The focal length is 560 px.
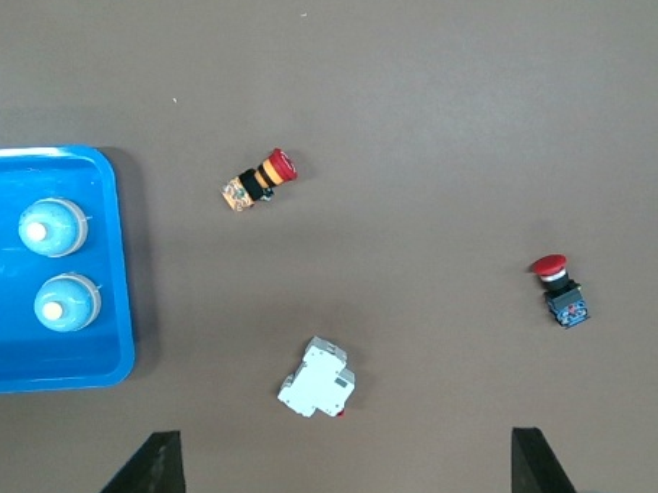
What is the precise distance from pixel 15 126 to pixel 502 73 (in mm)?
534

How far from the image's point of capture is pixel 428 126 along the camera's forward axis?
0.610 meters

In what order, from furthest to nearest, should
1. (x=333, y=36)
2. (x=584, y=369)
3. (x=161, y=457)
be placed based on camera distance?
(x=584, y=369) → (x=333, y=36) → (x=161, y=457)

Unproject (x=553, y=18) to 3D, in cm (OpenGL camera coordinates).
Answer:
(24.4, 25.0, -58.4)

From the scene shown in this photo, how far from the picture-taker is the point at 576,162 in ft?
1.987

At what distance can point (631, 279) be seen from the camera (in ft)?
2.041

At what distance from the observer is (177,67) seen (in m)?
0.617

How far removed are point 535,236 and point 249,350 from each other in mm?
355

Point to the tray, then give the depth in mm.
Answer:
[19, 372], 653 mm

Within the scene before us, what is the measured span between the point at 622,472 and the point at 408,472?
26.5cm

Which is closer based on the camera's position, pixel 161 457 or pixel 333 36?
pixel 161 457

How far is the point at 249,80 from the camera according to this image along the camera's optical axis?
2.016 ft

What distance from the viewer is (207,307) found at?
0.656 metres

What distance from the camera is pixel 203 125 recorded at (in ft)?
2.050

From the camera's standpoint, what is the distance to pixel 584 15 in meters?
0.581

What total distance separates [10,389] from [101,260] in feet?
0.547

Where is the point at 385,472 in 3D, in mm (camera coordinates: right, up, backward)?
(69, -273, -676)

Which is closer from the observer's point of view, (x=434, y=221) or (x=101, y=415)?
(x=434, y=221)
